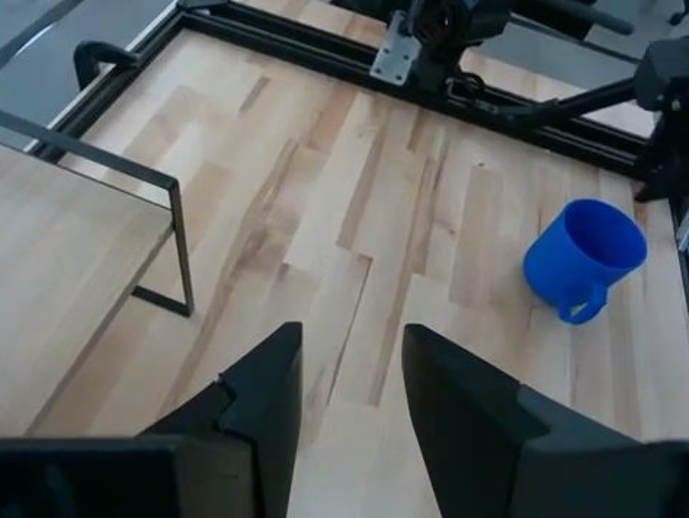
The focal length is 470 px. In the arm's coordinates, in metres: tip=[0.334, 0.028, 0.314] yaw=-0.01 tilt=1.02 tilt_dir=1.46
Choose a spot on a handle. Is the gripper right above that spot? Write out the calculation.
Handle: at (574, 316)
Going straight down, the gripper lands: below the picture
Error right in the picture ≈ 0.299 m
Error up in the picture ≈ 0.193 m
Picture right, in the arm's axes = (cos(yaw), sin(yaw)) = (cos(-0.01), sin(-0.01)) = (1.000, -0.010)
Picture up, in the arm's axes = (-sin(yaw), cos(yaw)) = (0.010, 1.000)
Move = error right · picture right + error up · picture up = 0.299 · (1.000, -0.010) + 0.193 · (0.010, 1.000) = (0.301, 0.190) m
Target = tip + move = (0.334, 0.028) + (0.301, 0.190) = (0.635, 0.218) m
Distance to move = √(0.301² + 0.190²) = 0.356 m
Lined up (within 0.02 m)? 0.356 ≥ 0.02, so no
